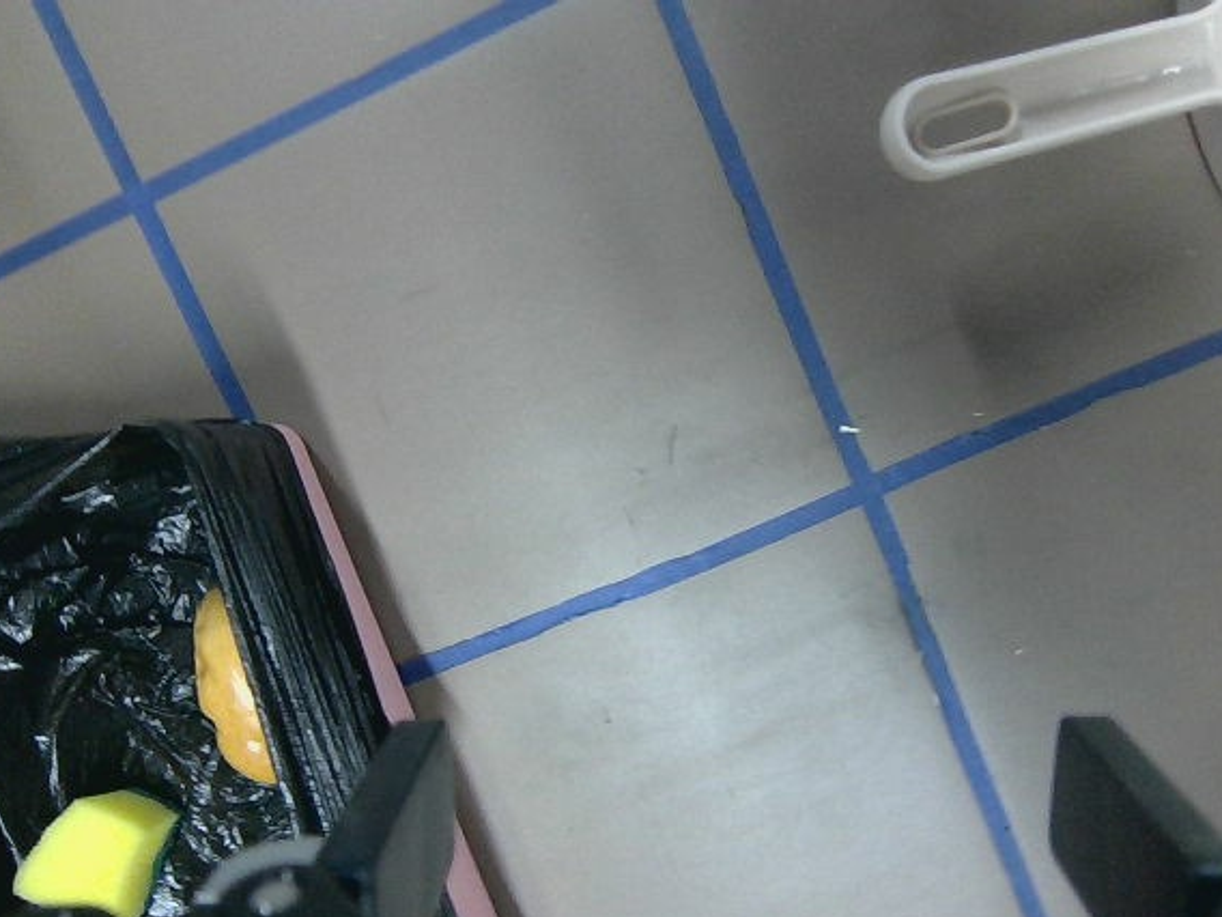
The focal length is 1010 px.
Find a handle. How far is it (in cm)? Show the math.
Location: (973, 117)
Edges: (883, 140), (1214, 55)
Span in the image = √((1214 - 883)² + (140 - 55)²) = 342 px
Real span ≈ 13.0 cm
Distance = focal length · real span / span in the image = 1010 · 13.0 / 342 = 38.4 cm
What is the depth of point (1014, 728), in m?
0.441
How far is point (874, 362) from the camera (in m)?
0.414
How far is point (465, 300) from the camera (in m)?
0.416
